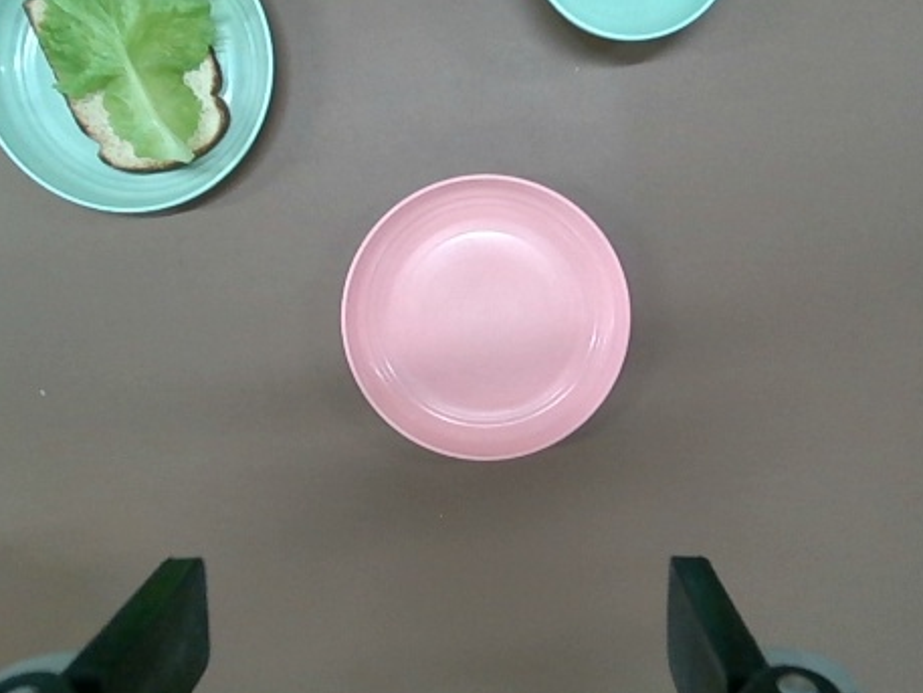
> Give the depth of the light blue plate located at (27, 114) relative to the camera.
Close to 20.8 inches.
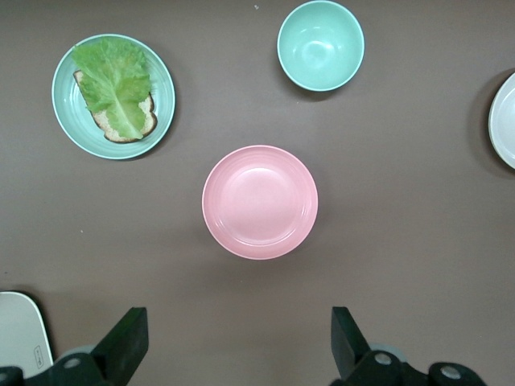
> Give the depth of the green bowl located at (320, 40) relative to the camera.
Close to 20.2 inches.
